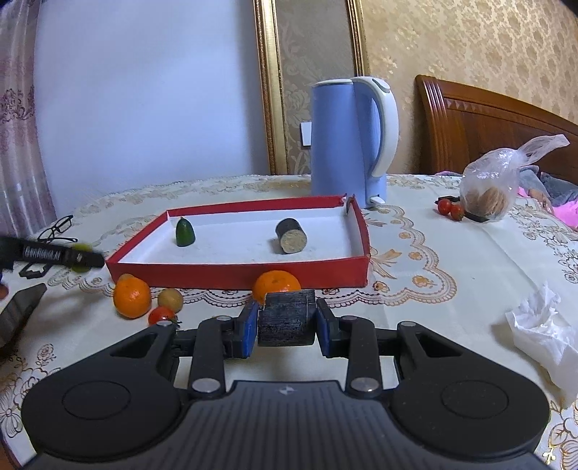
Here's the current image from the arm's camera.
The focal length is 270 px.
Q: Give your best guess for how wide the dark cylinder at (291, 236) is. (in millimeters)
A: 32 millimeters.
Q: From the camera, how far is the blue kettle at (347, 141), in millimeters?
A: 422 millimeters.
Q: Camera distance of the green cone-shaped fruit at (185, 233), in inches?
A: 14.8 inches.
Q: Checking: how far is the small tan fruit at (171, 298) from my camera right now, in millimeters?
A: 242 millimeters.
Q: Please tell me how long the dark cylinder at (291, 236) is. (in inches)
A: 1.8 inches.
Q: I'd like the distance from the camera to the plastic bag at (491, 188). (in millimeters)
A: 333 millimeters.
